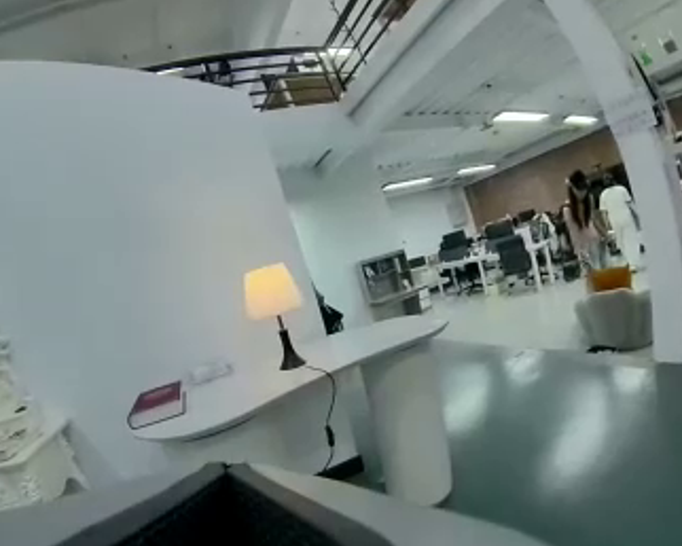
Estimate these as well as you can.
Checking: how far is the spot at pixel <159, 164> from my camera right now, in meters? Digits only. 1.275
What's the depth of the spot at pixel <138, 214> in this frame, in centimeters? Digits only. 120.3
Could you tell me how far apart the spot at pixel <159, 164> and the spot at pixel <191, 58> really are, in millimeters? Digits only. 2803
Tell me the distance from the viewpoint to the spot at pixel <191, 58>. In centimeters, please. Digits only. 309.2
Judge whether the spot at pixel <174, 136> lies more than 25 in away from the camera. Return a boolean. true
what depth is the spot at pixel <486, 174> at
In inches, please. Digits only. 257.6
